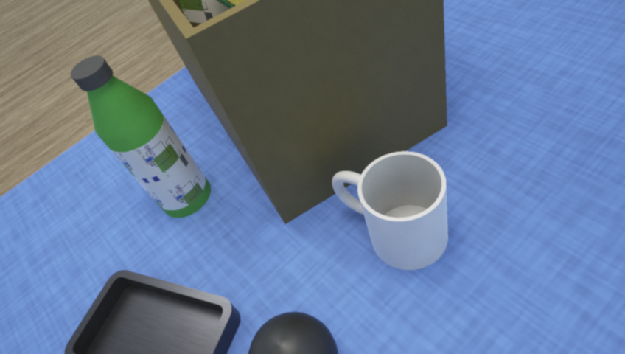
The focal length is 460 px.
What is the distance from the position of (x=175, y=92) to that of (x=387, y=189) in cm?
37.8

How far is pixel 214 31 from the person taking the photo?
11.68 inches

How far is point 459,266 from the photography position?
38.4 centimetres

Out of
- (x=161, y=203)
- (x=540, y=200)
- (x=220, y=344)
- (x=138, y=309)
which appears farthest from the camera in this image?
(x=161, y=203)

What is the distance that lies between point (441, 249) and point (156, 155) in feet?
0.887

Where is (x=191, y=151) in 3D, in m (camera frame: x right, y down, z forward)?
(-0.147, -0.031, 0.559)

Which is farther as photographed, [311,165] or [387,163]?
[311,165]

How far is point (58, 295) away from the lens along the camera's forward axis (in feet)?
1.543

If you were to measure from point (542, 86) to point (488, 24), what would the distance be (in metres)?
0.129

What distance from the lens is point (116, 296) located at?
0.442 m

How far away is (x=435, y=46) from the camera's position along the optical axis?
401 mm

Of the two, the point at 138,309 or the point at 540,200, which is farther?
the point at 138,309

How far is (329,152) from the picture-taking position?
1.382 feet

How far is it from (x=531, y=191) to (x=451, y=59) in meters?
0.208

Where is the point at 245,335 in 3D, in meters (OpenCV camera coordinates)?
(-0.057, 0.136, 0.393)

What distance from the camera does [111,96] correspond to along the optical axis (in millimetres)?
386

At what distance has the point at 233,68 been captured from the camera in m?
0.320

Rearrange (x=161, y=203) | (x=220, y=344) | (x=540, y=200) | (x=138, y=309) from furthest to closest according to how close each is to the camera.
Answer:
(x=161, y=203) → (x=138, y=309) → (x=540, y=200) → (x=220, y=344)

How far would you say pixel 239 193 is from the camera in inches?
19.55

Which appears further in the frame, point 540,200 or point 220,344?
point 540,200

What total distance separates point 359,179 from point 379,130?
86 mm

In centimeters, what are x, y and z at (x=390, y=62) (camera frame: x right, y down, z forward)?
(6.7, -9.7, 38.8)

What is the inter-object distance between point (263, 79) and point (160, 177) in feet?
0.561
